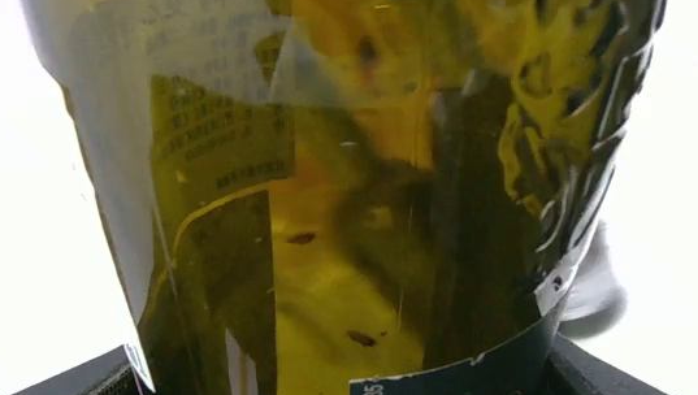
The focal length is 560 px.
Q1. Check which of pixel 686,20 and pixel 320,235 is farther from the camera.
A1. Pixel 686,20 lies farther out.

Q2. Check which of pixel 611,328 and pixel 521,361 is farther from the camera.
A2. Pixel 611,328 lies farther out.

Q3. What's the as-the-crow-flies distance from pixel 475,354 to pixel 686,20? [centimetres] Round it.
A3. Approximately 61cm.

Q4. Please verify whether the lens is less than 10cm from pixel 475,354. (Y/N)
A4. Y.

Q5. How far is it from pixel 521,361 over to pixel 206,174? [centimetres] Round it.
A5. I get 5cm.

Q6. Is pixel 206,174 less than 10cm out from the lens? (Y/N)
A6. Y.

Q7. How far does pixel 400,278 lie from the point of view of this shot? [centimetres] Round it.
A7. Roughly 6cm from the viewpoint.

